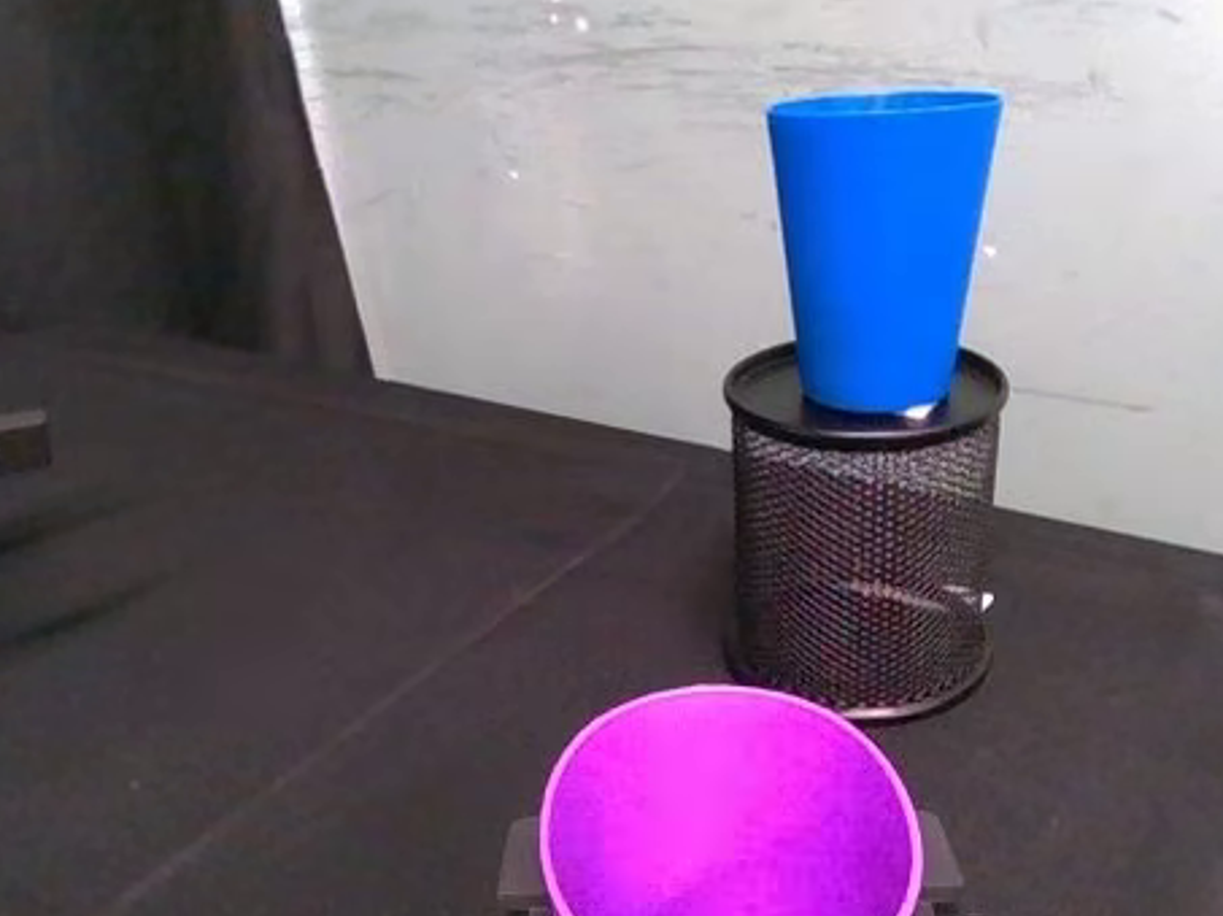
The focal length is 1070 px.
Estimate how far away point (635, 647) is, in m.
0.375
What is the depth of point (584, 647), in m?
0.377
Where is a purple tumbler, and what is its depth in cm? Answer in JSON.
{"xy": [727, 903], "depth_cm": 17.5}
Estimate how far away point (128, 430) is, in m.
0.603
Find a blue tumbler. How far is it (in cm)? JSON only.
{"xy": [884, 244], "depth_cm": 27.6}
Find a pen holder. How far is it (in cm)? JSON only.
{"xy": [862, 555], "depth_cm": 30.5}
